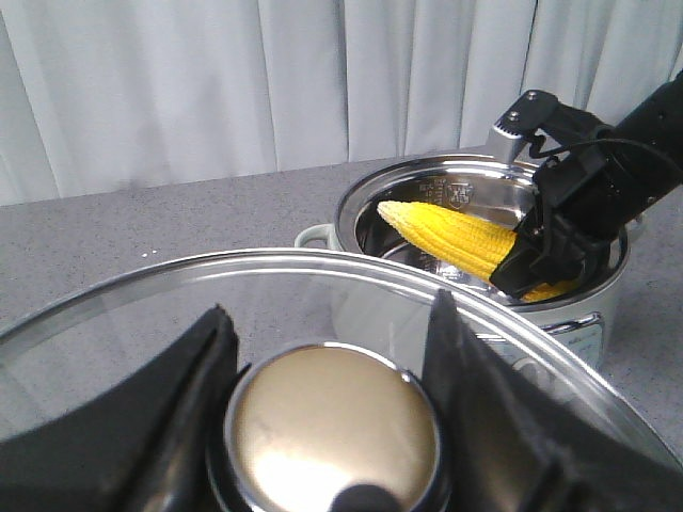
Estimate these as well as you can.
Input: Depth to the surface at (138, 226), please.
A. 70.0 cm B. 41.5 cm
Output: A
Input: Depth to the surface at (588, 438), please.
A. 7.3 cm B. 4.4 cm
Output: A
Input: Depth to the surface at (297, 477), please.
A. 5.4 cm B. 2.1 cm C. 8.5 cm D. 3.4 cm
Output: C
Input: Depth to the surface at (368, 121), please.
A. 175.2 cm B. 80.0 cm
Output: B
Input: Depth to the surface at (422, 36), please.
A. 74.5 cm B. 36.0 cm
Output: A
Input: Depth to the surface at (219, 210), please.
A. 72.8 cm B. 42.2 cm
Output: A
